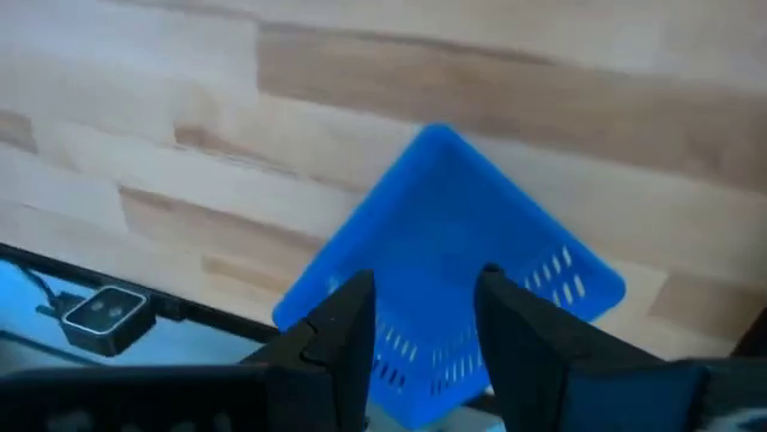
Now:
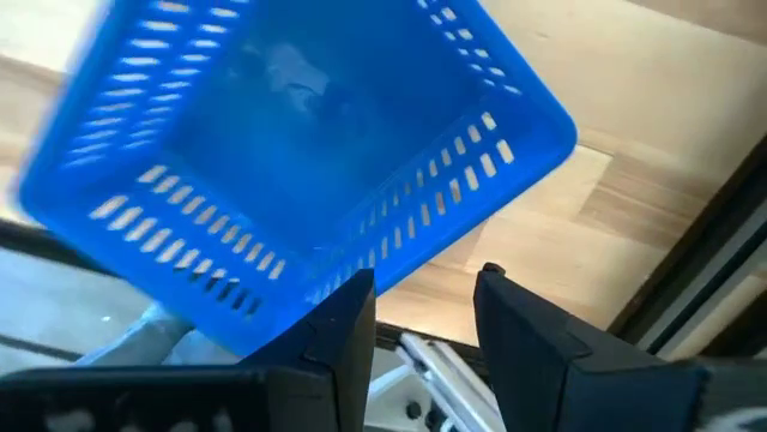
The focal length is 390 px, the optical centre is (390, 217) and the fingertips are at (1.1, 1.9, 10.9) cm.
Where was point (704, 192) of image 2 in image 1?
[758, 296]
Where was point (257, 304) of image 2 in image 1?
[403, 378]
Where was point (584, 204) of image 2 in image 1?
[653, 305]
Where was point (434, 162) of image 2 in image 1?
[528, 280]
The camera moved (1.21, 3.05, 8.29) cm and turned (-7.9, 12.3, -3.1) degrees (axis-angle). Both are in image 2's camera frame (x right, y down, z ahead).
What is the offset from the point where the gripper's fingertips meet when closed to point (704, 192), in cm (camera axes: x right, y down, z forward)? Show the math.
In image 1: (758, 296)
Lens distortion: small
Without the rotation = (758, 296) rotated by (7.9, -12.3, 3.1) degrees = (617, 248)
Parallax in x = 617 - 704 = -87 px
Pixels from centre = 617 - 390 = 227 px
Depth = (focal length * move right - pixels from centre * move ahead) / parallax = (390 * 1.21 - 227 * 8.29) / (-87) = (471.9 - 1881.83) / (-87) = -1409.93 / (-87) = 16.2 cm
Right of the camera ≈ 13.2 cm
Down from the camera ≈ -1.0 cm
From the fingertips = (right, down, depth) - fingertips = (13.2, -1.0, 16.2) - (1.1, 1.9, 10.9) = (12.1, -2.9, 5.3) cm
Would the fingertips close on that exact spot? no
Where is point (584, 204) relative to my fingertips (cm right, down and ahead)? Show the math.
In image 1: (653, 305)
Lens distortion: small
Without the rotation = (653, 305) rotated by (7.9, -12.3, 3.1) degrees = (538, 254)
Parallax in y = 254 - 204 = 50 px
Pixels from centre = 254 - 217 = 37 px
Depth = (focal length * move down - pixels from centre * move ahead) / parallax = (390 * 3.05 - 37 * 8.29) / 50 = (1189.5 - 306.73) / 50 = 882.77 / 50 = 17.7 cm
Right of the camera = (x - centre x) * depth / focal length = (584 - 390) * 17.7 / 390 = 8.8 cm
Down from the camera = (y - centre y) * depth / focal length = (204 - 217) * 17.7 / 390 = -0.6 cm
From the fingertips = (right, down, depth) - fingertips = (8.8, -0.6, 17.7) - (1.1, 1.9, 10.9) = (7.7, -2.5, 6.8) cm
Would the fingertips close on that exact spot? no
